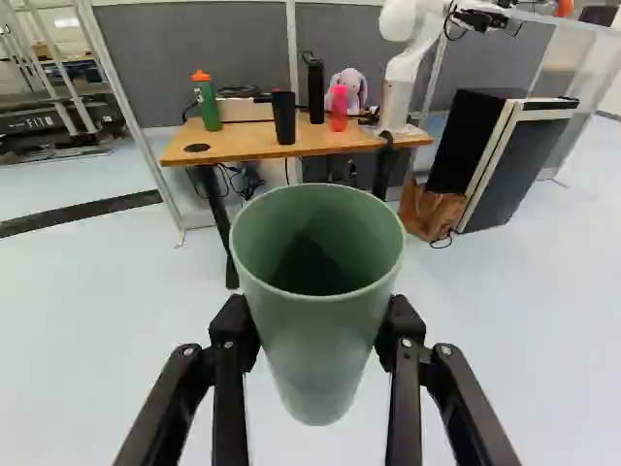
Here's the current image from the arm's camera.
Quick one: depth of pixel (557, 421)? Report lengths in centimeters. 81 cm from the camera.
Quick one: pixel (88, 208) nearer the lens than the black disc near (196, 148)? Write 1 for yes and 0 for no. 0
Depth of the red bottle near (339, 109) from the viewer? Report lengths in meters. Looks like 1.01 m.
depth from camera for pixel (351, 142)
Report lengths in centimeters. I'd estimate 95 cm.
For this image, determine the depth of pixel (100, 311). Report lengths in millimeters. Roughly 1133 mm from the viewpoint.
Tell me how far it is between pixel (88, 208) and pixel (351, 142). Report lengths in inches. I'd say 89 in.
